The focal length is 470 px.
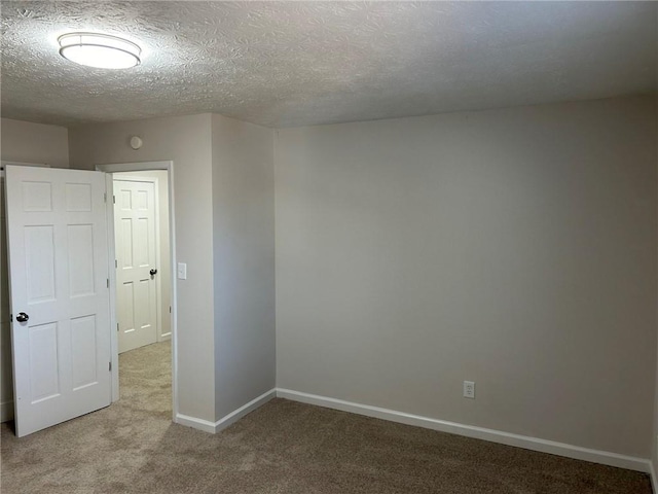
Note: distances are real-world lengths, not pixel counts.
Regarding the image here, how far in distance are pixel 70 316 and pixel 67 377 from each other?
1.54 feet

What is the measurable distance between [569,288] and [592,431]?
943 millimetres

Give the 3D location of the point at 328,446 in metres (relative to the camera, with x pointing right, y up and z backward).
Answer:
(0.00, -1.39, -3.26)

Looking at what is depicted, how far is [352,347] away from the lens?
3801mm

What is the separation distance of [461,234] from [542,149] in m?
0.76

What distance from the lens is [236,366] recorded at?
368 cm

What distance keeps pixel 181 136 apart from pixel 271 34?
181 centimetres

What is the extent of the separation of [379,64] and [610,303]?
2083mm

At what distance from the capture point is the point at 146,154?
361cm

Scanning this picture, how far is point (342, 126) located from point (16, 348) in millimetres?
2912

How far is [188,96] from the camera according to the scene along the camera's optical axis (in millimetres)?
2846

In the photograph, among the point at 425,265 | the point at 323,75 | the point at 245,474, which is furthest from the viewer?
the point at 425,265

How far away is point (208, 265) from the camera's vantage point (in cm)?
341

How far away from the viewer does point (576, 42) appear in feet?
6.42

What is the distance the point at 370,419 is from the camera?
3695mm

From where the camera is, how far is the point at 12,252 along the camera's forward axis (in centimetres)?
332

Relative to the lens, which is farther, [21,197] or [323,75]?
[21,197]

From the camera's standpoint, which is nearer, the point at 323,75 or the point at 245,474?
the point at 323,75

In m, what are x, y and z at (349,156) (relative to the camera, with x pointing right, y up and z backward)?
(0.16, 0.71, -3.71)

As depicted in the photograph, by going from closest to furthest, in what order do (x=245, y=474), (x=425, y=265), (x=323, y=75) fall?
1. (x=323, y=75)
2. (x=245, y=474)
3. (x=425, y=265)

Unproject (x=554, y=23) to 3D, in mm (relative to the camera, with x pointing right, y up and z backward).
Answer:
(849, 841, -1757)

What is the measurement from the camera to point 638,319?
9.44 ft

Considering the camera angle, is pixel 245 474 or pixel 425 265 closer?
pixel 245 474
